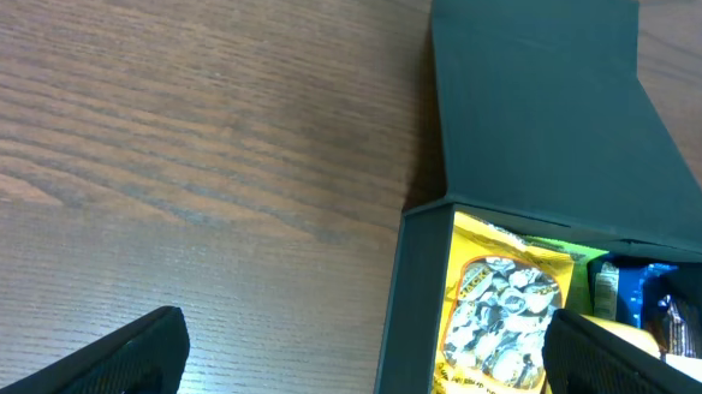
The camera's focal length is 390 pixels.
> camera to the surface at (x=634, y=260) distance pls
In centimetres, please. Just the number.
27.2
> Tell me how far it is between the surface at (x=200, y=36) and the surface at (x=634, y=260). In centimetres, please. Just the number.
35.0
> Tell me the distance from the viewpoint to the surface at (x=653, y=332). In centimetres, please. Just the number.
25.1
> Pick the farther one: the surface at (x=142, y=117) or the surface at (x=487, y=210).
surface at (x=142, y=117)
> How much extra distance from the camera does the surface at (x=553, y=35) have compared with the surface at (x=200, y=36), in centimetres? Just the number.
5.3
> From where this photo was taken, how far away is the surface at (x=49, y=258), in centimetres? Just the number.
24.5
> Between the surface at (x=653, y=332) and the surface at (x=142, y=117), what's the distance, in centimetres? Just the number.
37.0
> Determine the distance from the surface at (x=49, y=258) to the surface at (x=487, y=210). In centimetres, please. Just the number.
26.5
